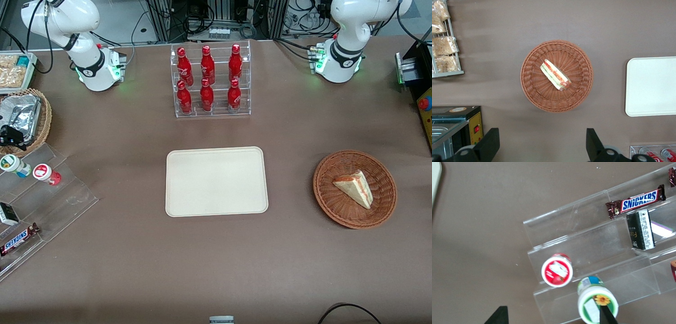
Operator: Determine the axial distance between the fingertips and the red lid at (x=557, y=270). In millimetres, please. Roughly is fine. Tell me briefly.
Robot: I'd say 124mm.
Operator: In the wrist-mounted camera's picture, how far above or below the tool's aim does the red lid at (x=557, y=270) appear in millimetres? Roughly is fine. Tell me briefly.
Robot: The red lid at (x=557, y=270) is 7mm up.
